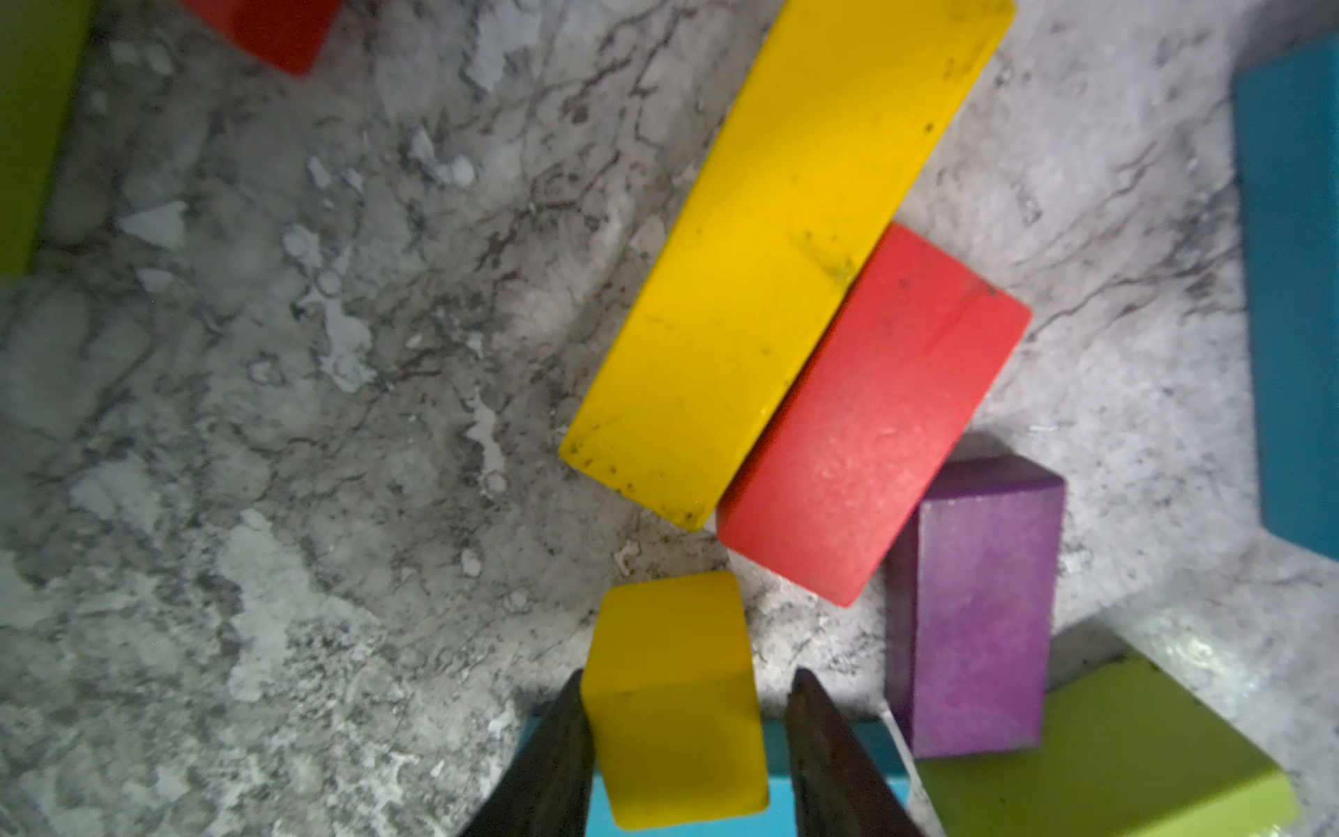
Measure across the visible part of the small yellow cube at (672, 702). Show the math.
Actual size ≈ 2.8 cm
Opposite edges: (586, 715), (755, 690)
Size in pixels = √((755 − 586)² + (715 − 690)²) = 171 px
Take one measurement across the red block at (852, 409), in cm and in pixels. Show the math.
Actual size ≈ 3.0 cm
Opposite edges: (799, 376), (942, 465)
Size in pixels = √((942 − 799)² + (465 − 376)²) = 168 px
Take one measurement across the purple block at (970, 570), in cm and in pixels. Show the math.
Actual size ≈ 6.0 cm
Opposite edges: (952, 756), (981, 457)
Size in pixels = √((981 − 952)² + (756 − 457)²) = 300 px
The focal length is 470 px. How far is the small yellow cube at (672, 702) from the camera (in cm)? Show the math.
Depth = focal length × actual size ÷ size in pixels = 470 × 2.8 ÷ 171 = 7.7 cm
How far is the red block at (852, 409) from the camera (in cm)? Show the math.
Depth = focal length × actual size ÷ size in pixels = 470 × 3.0 ÷ 168 = 8.4 cm
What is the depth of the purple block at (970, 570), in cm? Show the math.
Depth = focal length × actual size ÷ size in pixels = 470 × 6.0 ÷ 300 = 9.4 cm
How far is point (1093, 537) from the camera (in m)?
0.102
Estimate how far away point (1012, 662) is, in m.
0.093
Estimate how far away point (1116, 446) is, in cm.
9.7
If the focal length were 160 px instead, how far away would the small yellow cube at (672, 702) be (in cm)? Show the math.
Depth = focal length × actual size ÷ size in pixels = 160 × 2.8 ÷ 171 = 2.6 cm
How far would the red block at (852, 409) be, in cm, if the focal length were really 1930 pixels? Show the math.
Depth = focal length × actual size ÷ size in pixels = 1930 × 3.0 ÷ 168 = 34.5 cm
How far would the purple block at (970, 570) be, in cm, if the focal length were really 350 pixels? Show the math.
Depth = focal length × actual size ÷ size in pixels = 350 × 6.0 ÷ 300 = 7.0 cm
